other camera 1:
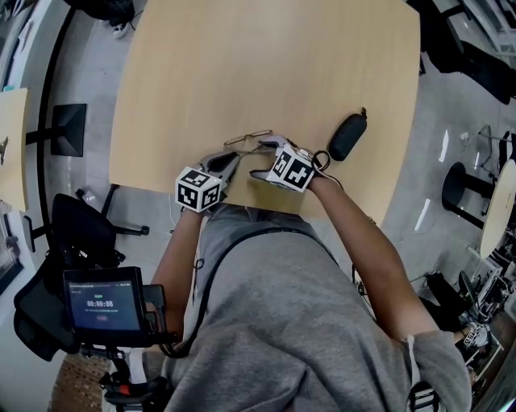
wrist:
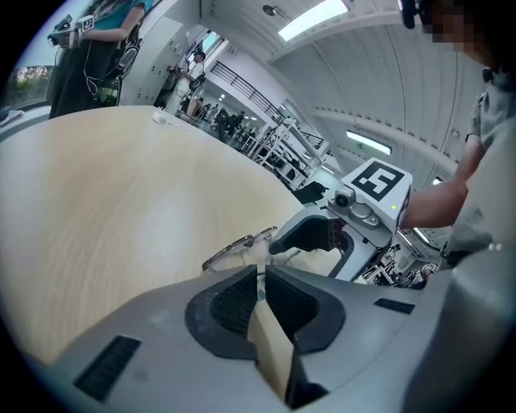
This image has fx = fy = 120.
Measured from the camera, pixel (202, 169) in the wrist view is 27.8 centimetres away.
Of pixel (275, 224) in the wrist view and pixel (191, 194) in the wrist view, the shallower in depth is pixel (191, 194) in the wrist view.
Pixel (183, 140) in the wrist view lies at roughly 35.0 centimetres from the camera.
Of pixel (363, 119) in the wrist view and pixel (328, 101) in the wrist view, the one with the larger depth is pixel (328, 101) in the wrist view.
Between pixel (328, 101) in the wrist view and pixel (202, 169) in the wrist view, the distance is 380.7 centimetres.
